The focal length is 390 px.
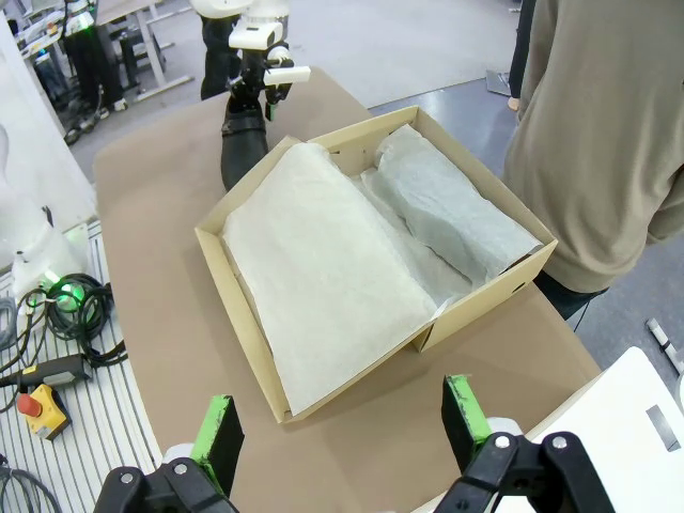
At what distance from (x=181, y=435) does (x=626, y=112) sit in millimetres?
688

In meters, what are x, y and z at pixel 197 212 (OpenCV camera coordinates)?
(-0.253, -0.103, 0.676)

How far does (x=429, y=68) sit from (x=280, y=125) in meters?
1.847

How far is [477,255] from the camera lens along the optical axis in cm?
47.0

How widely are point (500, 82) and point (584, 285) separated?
6.504 ft

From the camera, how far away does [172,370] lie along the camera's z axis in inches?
20.63

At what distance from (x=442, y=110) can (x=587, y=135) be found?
1.749 meters

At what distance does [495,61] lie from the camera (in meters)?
2.179

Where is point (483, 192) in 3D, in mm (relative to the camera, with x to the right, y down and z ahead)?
(200, -103, 497)

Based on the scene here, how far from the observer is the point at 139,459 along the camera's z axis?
0.496 meters

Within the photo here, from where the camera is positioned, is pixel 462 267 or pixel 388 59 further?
pixel 388 59

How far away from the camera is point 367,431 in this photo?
0.444m

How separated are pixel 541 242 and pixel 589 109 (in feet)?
0.589

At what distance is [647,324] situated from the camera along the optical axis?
1172 millimetres

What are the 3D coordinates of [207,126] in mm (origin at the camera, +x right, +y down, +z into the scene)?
(-291, -323, 816)

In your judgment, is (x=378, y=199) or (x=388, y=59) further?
(x=388, y=59)

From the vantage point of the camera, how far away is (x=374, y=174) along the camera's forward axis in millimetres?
622

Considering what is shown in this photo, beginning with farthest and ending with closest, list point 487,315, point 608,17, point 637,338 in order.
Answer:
point 637,338, point 487,315, point 608,17

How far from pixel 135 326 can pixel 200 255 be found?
0.527 ft

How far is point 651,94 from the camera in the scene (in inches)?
11.29

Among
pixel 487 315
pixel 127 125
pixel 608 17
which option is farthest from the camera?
pixel 127 125

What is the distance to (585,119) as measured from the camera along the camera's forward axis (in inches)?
15.21

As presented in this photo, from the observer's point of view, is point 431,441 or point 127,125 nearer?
point 431,441
